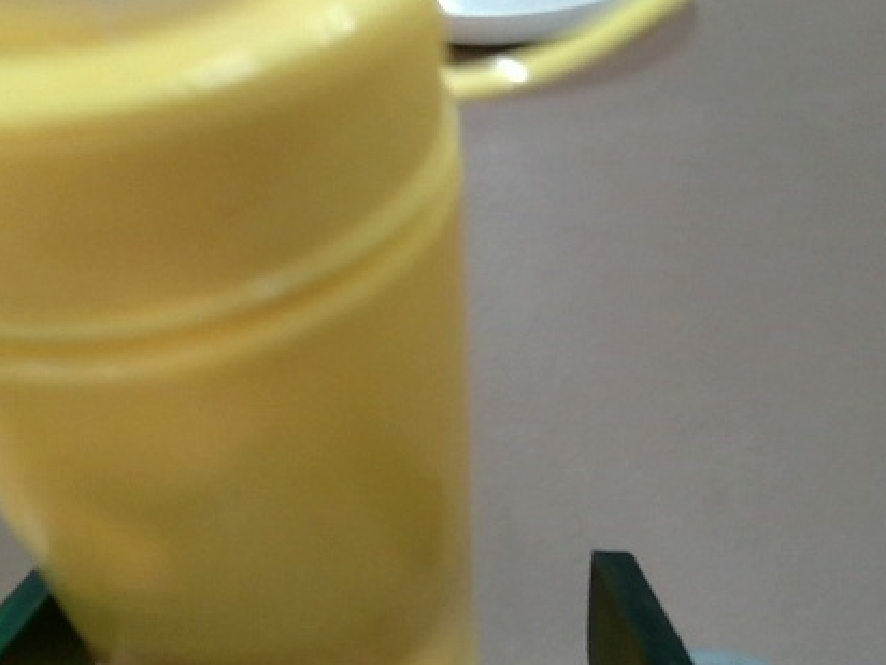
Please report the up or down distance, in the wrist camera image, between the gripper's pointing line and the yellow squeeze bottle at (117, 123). Up by 82mm
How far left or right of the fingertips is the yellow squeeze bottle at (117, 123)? Left by 13mm
